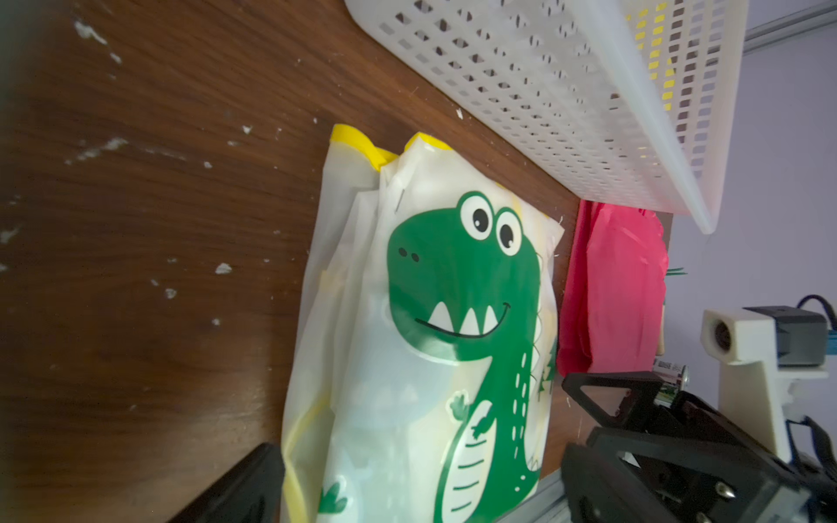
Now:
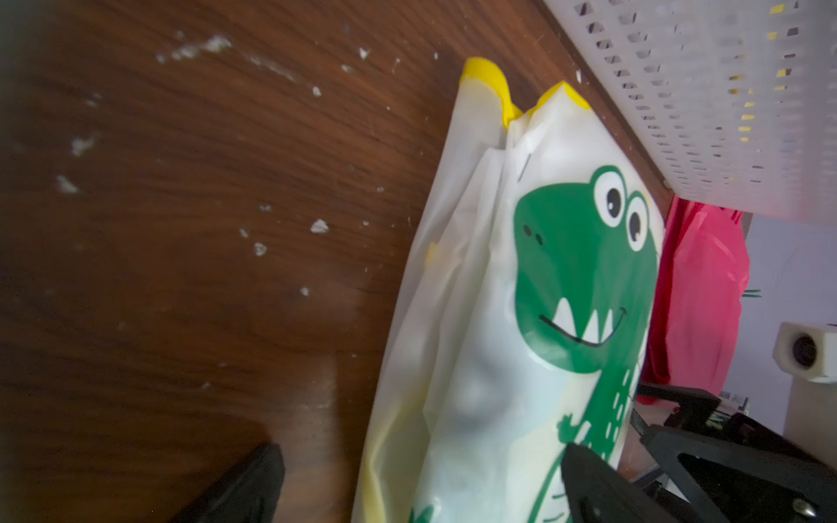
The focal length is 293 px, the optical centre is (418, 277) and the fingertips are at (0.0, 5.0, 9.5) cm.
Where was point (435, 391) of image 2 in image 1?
[335, 390]
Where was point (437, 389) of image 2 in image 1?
[336, 388]
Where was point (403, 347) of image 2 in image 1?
[305, 357]
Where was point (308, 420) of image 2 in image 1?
[231, 427]
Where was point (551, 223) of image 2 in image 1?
[426, 243]
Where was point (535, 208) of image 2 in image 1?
[410, 232]
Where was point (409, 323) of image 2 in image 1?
[307, 337]
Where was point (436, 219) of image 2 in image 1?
[323, 251]
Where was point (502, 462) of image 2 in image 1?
[401, 441]
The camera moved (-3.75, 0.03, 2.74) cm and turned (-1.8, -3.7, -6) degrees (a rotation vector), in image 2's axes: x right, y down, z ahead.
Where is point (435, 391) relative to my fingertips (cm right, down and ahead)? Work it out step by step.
Same point in image 1: (335, 390)
Lens distortion: small
With the camera's turn undone = (335, 390) rotated by (1.8, 3.7, 6) degrees = (345, 370)
Parallax in x = 345 - 435 = -90 px
Pixels from centre = 345 - 418 = -73 px
Depth = (focal length * move right - pixels from centre * move ahead) / parallax = (293 * (-3.75) - (-73) * 2.74) / (-90) = (-1098.75 - (-200.02)) / (-90) = -898.73 / (-90) = 10.0 cm
Right of the camera: about 0.6 cm
Down from the camera: about 3.6 cm
Offset = (right, down, depth) - fingertips = (0.6, 3.6, 10.0) - (0.0, 5.0, 9.5) = (0.6, -1.4, 0.5) cm
If I closed now, would that point be between the fingertips? maybe
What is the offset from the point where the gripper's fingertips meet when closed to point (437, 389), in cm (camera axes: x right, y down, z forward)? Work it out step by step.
Same point in image 1: (336, 388)
Lens distortion: small
With the camera's turn undone = (336, 388) rotated by (1.8, 3.7, 6) degrees = (347, 368)
Parallax in x = 347 - 437 = -90 px
Pixels from centre = 347 - 418 = -71 px
Depth = (focal length * move right - pixels from centre * move ahead) / parallax = (293 * (-3.75) - (-71) * 2.74) / (-90) = (-1098.75 - (-194.54)) / (-90) = -904.21 / (-90) = 10.0 cm
Right of the camera: about 0.7 cm
Down from the camera: about 3.6 cm
Offset = (right, down, depth) - fingertips = (0.7, 3.6, 10.0) - (0.0, 5.0, 9.5) = (0.7, -1.4, 0.5) cm
If I closed now, would that point be between the fingertips? maybe
